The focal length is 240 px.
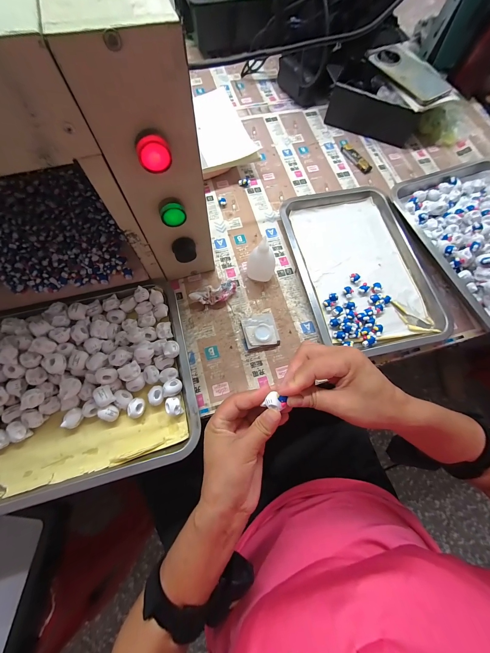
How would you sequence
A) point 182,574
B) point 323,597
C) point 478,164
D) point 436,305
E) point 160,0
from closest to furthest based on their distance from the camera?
1. point 160,0
2. point 323,597
3. point 182,574
4. point 436,305
5. point 478,164

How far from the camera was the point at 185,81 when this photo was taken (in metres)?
0.18

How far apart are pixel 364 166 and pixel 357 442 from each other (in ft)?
1.75

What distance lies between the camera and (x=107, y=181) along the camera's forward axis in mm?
227

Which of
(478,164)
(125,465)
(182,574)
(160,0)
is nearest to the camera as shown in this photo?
(160,0)

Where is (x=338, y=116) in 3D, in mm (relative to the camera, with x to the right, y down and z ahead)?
(202, -453, 527)

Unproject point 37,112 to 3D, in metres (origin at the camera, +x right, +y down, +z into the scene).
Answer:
(-0.144, -0.149, 0.169)

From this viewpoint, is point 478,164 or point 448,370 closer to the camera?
point 478,164

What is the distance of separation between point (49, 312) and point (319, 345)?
375 millimetres

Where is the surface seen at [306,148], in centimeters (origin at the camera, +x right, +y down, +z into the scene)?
(13.1, -37.9, 51.8)

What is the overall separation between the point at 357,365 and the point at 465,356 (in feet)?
3.74

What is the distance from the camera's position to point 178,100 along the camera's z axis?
0.608 feet

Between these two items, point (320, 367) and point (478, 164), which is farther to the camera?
point (478, 164)

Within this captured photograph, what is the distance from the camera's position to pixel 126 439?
1.056 feet

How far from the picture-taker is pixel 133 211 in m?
0.27

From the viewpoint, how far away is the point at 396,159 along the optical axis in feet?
1.70

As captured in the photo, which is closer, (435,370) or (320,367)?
(320,367)

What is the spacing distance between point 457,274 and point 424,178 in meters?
0.21

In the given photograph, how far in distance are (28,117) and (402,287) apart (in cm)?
49.4

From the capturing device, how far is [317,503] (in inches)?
13.49

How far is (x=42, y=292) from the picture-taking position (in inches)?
14.77

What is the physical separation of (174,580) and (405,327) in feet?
1.43

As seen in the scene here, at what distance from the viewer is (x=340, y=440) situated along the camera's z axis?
1.345 feet
